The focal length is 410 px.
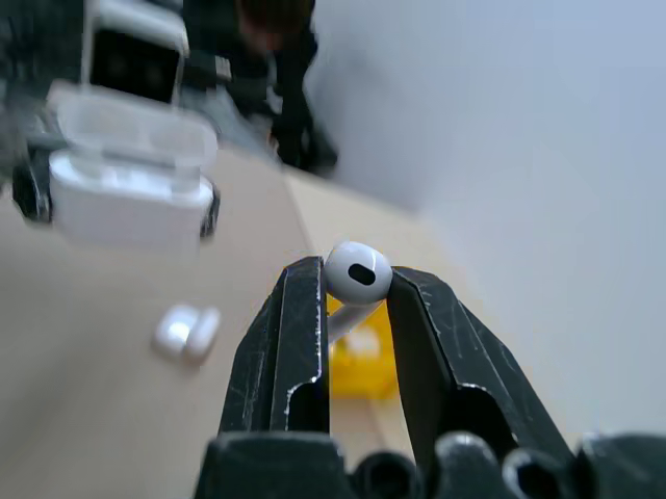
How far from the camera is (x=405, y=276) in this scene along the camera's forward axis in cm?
8.8

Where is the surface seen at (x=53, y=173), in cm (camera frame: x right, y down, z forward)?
(-8.3, -2.3, 12.3)

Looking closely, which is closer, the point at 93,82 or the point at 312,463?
the point at 312,463

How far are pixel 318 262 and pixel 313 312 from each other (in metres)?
0.022

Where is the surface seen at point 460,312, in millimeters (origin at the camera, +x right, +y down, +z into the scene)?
(23, 11, 71)

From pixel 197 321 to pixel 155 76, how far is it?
235 mm

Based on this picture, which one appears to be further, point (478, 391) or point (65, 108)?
point (65, 108)

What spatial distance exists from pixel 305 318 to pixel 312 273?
0.058 feet

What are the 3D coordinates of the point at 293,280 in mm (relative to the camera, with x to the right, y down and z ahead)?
(-7, 6, 81)

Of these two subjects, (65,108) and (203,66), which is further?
(203,66)

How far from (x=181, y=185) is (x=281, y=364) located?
8.9 cm

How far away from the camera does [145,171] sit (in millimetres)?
127

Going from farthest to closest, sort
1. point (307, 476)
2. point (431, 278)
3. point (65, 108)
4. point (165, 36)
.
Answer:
point (165, 36)
point (65, 108)
point (431, 278)
point (307, 476)

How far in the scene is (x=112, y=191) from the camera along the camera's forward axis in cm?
12.1

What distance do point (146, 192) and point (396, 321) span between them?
8.5 centimetres

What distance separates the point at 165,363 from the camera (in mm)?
352

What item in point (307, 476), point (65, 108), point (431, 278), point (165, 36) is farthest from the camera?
point (165, 36)

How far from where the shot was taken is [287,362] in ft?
0.197

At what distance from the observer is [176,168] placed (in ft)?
0.424

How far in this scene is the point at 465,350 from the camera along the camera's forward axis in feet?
0.208

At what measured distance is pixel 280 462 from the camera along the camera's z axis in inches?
1.77

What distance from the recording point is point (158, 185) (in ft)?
0.416

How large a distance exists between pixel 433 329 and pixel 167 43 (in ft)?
0.638
